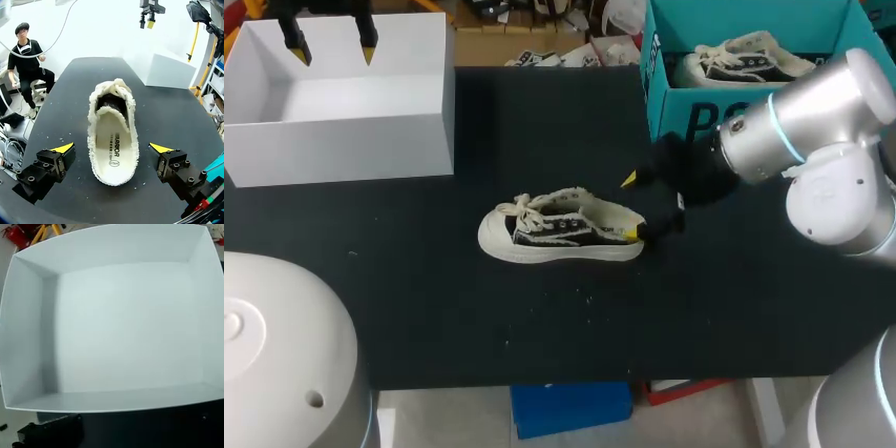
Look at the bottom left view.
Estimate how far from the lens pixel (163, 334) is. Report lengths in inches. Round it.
Pixel (163, 334) sits about 13 inches away.

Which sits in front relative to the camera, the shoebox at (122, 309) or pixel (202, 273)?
The closer one is pixel (202, 273).

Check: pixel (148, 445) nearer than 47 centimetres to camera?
yes

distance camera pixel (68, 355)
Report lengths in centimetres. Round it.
Somewhere near 36 centimetres.

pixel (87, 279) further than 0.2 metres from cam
yes

